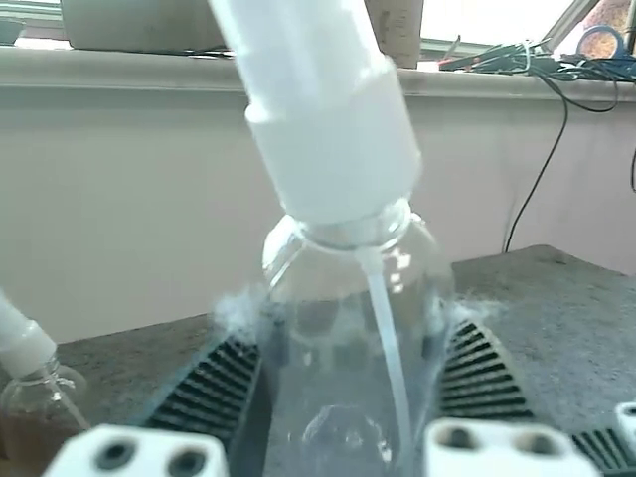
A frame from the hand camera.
Input: Work out whether pixel 529,257 or pixel 385,155 is the more distant one. Answer in JSON.
Output: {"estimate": "pixel 529,257"}
Input: Give an estimate of the distance between pixel 174,26 and pixel 129,156. Use metres. Answer in JSON.
Output: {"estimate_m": 0.118}
Input: How much farther from the viewer is pixel 174,26 than pixel 178,397? Use metres. Answer in JSON.
Output: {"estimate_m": 0.272}
Input: Compare pixel 216,270 with pixel 289,247: which one is closer to the camera? Answer in JSON.
Output: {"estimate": "pixel 289,247"}
Input: what's the real distance pixel 385,155 to pixel 289,247
Use metres. Answer in JSON.
Output: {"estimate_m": 0.031}
Input: Find the distance between pixel 129,156 and the camera. Use metres. Answer in JSON.
Output: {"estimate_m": 0.404}
Input: Determine the distance from pixel 529,257 to pixel 216,270. Use metres. Answer in JSON.
Output: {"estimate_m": 0.447}
